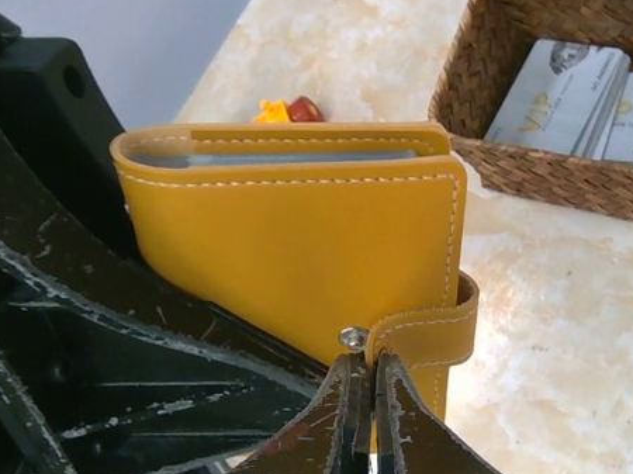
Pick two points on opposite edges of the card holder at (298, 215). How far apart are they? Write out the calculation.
Physical size ≈ 7.0 cm
Opposite edges: (155, 270), (457, 270)
Size in pixels = 457 - 155 = 302 px
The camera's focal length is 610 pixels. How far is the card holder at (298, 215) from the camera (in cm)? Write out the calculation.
Depth = focal length × physical size / size in pixels = 610 × 7.0 / 302 = 14.1 cm
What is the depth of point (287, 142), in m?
0.132
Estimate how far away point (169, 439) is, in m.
0.160
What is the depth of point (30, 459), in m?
0.147
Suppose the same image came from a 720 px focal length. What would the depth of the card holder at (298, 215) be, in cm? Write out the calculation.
Depth = focal length × physical size / size in pixels = 720 × 7.0 / 302 = 16.7 cm
